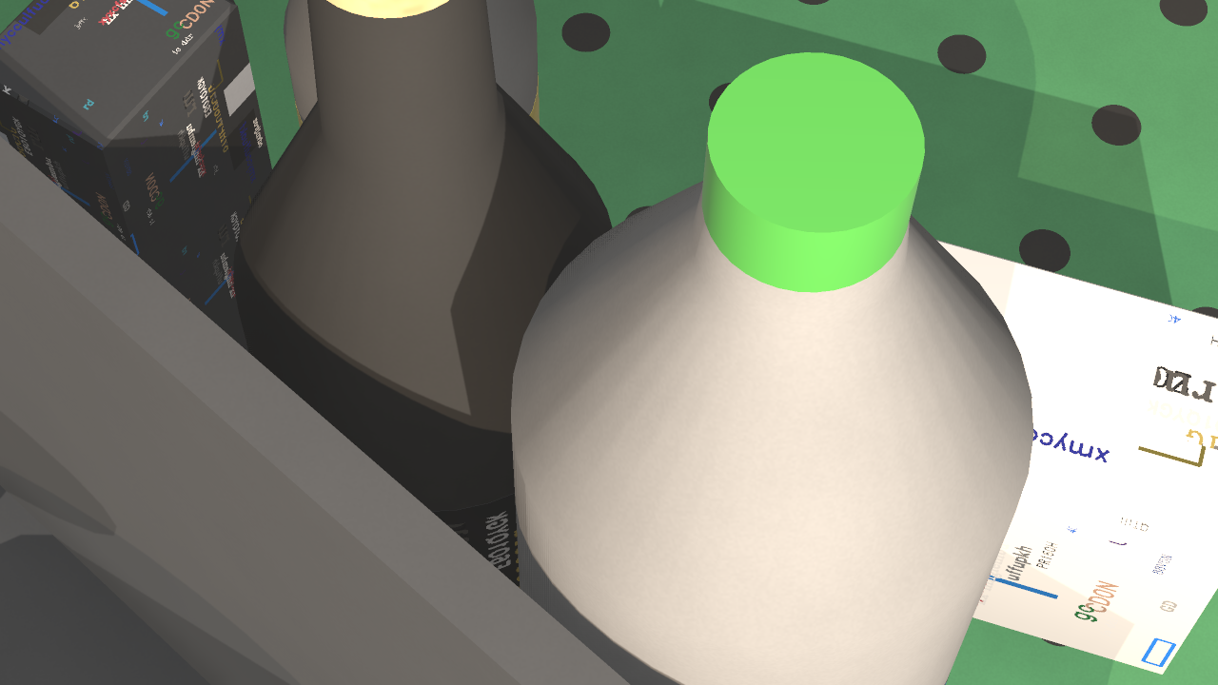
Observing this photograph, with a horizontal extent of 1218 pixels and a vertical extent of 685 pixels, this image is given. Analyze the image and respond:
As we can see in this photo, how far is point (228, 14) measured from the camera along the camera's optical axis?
1.517ft

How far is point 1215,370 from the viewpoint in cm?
55.9

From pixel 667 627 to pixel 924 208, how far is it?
1.105 feet

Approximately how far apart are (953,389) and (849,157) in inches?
2.14

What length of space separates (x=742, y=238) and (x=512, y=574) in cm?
20.0

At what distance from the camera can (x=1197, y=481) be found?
54.3cm

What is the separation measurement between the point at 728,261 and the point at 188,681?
1.051 ft

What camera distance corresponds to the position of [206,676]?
0.591m

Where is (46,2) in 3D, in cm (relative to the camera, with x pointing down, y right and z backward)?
(-7.0, -11.6, -46.2)

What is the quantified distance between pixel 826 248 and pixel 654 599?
77 mm

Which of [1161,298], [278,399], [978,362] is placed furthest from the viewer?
[1161,298]

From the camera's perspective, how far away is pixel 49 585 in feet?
1.995

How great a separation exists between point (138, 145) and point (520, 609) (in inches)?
5.66

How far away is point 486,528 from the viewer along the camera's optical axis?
1.543 ft

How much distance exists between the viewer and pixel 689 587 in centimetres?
35.4

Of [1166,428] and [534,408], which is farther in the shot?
[1166,428]

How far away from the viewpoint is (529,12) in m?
0.530

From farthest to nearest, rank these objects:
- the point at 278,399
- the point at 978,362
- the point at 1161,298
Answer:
1. the point at 1161,298
2. the point at 278,399
3. the point at 978,362

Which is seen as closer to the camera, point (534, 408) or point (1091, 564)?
point (534, 408)

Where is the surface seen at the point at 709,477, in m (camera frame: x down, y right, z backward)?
(0.020, 0.015, -0.342)

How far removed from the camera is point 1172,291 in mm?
661

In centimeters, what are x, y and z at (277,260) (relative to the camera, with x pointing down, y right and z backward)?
(-1.5, -6.2, -42.1)

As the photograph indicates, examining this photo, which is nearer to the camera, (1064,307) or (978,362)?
(978,362)
